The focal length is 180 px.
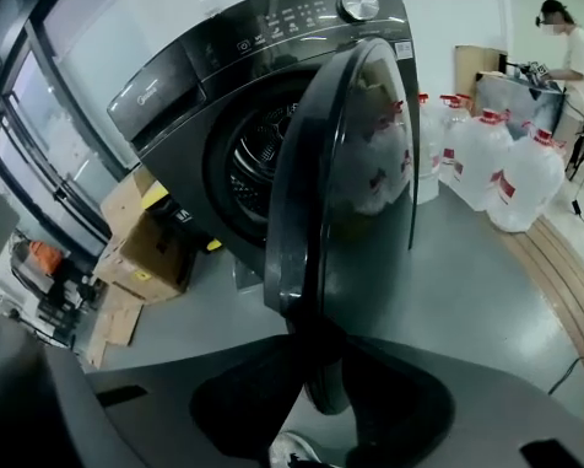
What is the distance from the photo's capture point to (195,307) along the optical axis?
983 mm

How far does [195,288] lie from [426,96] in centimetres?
148.6

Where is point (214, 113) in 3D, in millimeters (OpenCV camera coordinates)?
(-136, -199, 279)

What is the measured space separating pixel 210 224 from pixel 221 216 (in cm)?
3.8

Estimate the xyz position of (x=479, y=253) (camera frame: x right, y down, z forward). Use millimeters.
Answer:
(748, 73, 512)

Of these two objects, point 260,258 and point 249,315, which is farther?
point 249,315

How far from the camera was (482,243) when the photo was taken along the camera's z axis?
0.525m

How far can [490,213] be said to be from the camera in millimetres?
601

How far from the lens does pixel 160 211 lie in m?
0.956

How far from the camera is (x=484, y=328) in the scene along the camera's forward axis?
0.366 metres

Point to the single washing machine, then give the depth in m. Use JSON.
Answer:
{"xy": [245, 123], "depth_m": 0.308}

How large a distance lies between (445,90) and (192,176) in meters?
1.537

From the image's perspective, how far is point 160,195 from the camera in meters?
0.860

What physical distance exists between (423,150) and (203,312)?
1.328m

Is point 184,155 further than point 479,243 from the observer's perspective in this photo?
No

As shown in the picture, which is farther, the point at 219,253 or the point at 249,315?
the point at 219,253

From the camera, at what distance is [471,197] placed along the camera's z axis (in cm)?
63.5

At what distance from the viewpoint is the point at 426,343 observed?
17.49 inches
